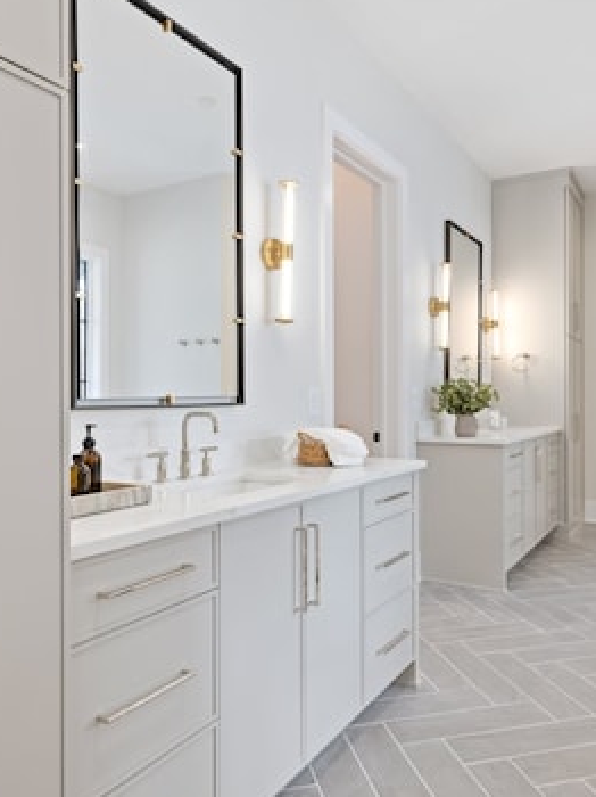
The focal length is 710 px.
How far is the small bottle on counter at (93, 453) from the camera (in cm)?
175.0
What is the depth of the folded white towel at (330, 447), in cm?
274.8
